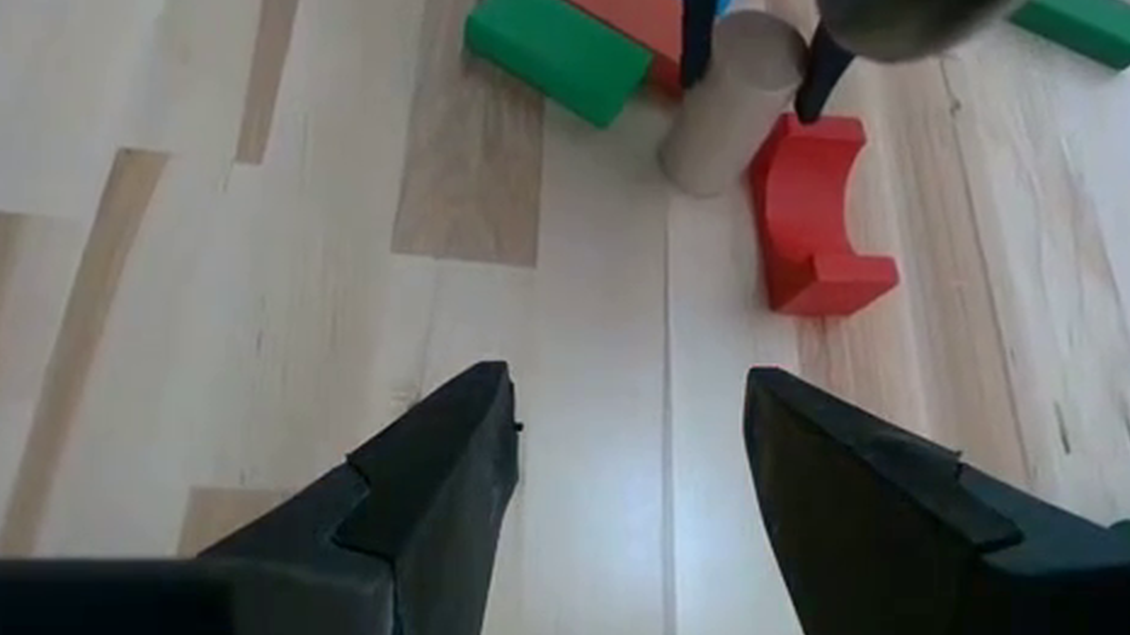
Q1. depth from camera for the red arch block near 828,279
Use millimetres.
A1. 235 millimetres from the camera.

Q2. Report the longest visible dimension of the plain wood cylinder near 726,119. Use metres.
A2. I'd put the plain wood cylinder near 726,119 at 0.065 metres.

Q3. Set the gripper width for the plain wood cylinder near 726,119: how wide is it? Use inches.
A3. Around 1.0 inches across.

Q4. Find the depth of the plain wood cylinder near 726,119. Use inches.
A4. The camera is 9.4 inches from the plain wood cylinder near 726,119.

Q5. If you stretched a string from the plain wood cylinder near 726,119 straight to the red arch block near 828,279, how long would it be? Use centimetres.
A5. They're about 5.7 centimetres apart.

